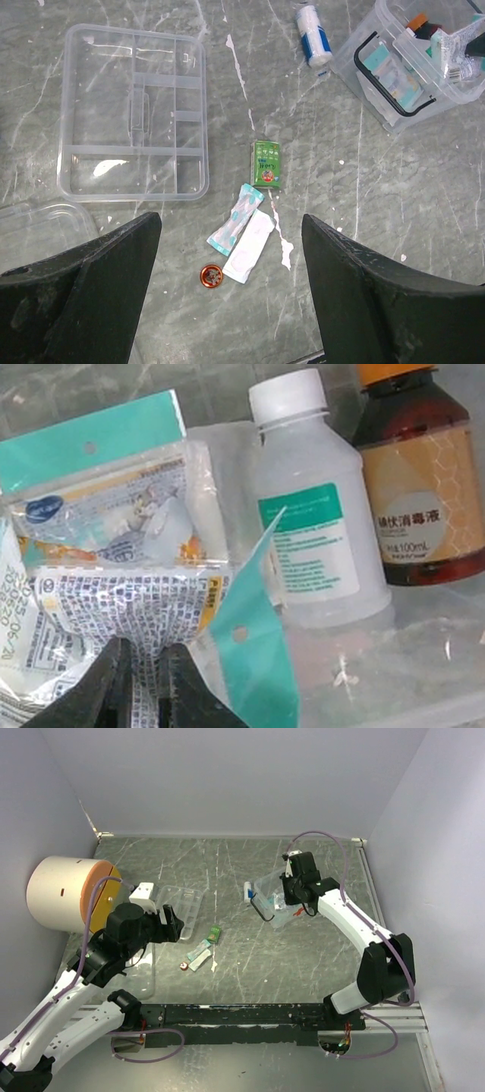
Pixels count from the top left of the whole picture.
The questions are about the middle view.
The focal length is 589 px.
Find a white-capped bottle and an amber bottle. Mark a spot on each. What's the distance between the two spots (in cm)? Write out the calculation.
White-capped bottle: at (312, 524), depth: about 22.5 cm
Amber bottle: at (417, 481), depth: about 22.5 cm
Offset in the image plane: about 4.4 cm
Depth offset = 22.5 - 22.5 = 0.0 cm
Straight-line distance = sqrt(offset in the image plane^2 + depth offset^2) = sqrt(4.4^2 + 0.0^2) = 4.4 cm
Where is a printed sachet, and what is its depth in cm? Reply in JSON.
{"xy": [117, 607], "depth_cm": 14.4}
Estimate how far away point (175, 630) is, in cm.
14.6
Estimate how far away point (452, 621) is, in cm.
27.9
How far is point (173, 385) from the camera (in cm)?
26.0
